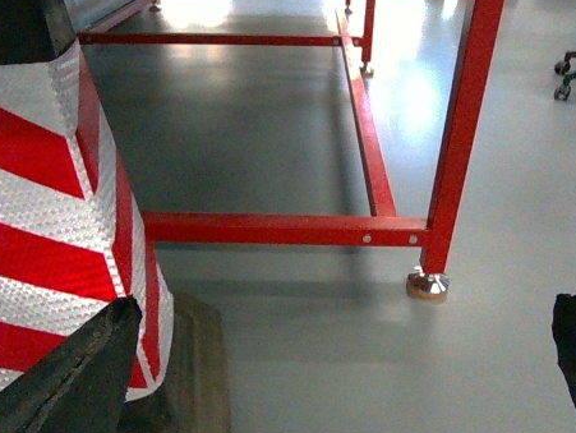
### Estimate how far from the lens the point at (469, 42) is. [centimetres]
70.2

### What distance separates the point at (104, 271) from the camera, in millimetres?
563

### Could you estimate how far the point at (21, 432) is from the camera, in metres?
0.065

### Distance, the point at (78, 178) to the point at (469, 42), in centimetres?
53.8

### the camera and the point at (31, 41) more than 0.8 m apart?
No.

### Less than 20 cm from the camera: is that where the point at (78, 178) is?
No.

